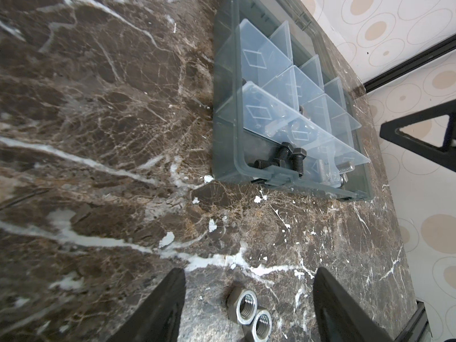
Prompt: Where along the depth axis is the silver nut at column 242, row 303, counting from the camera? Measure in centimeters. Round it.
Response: 16 cm

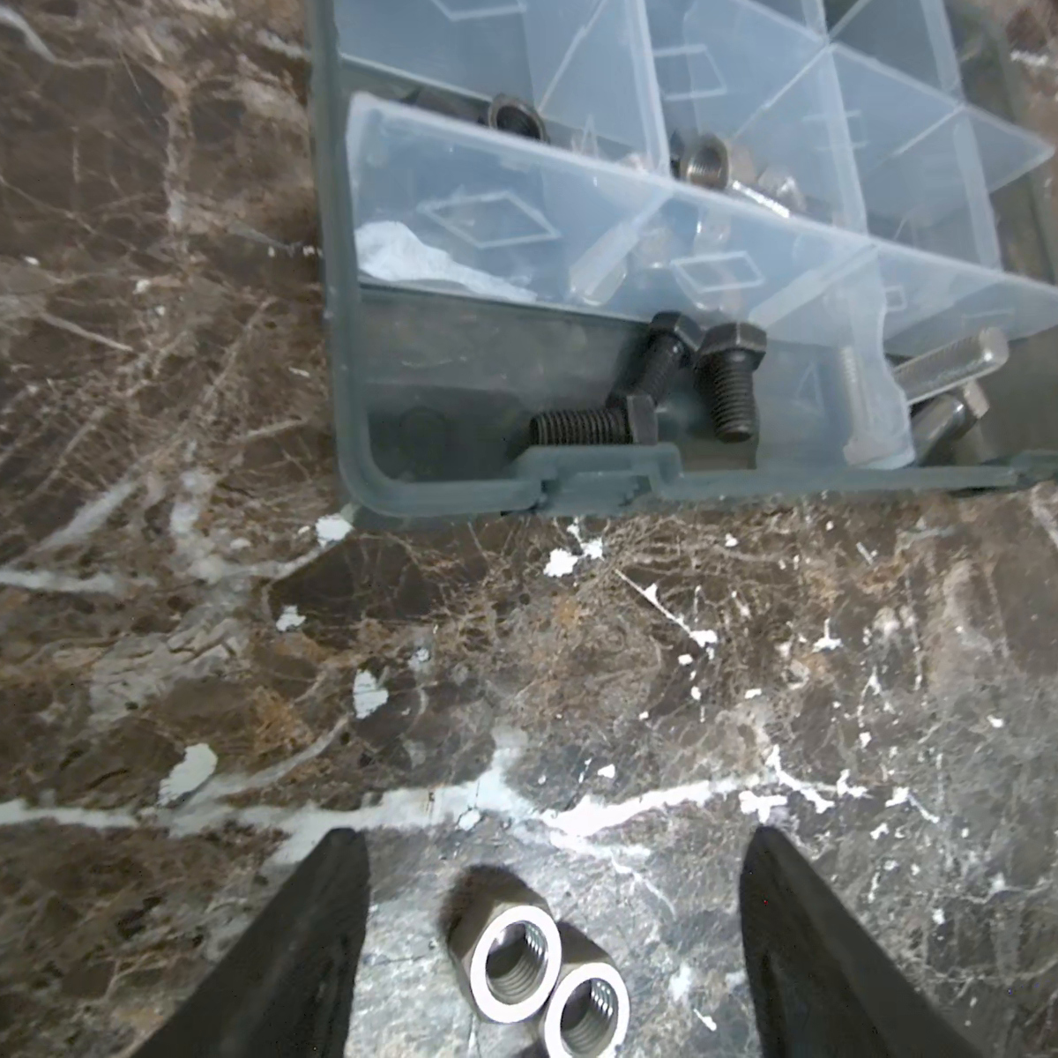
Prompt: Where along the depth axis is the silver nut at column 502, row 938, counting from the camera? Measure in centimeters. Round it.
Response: 14 cm

